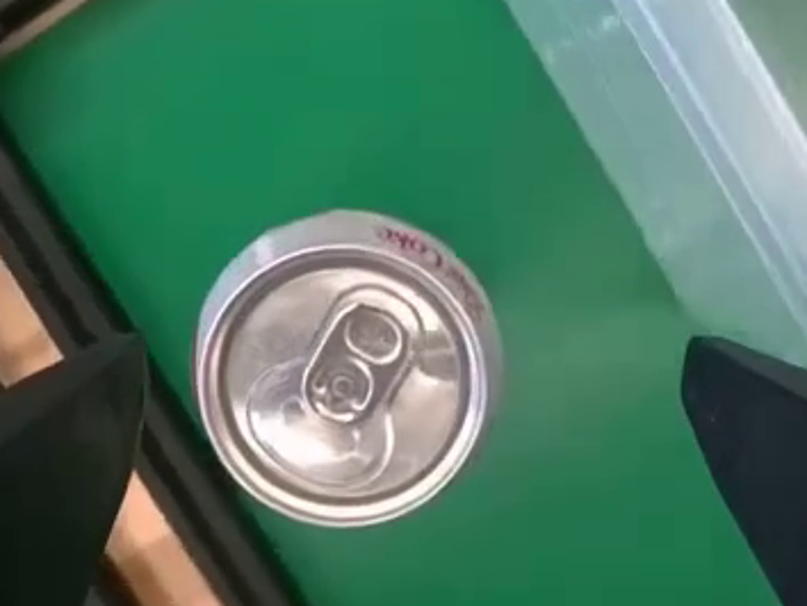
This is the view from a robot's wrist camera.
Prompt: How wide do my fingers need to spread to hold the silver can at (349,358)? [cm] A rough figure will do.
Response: 6

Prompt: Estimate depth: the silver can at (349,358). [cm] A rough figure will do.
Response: 14

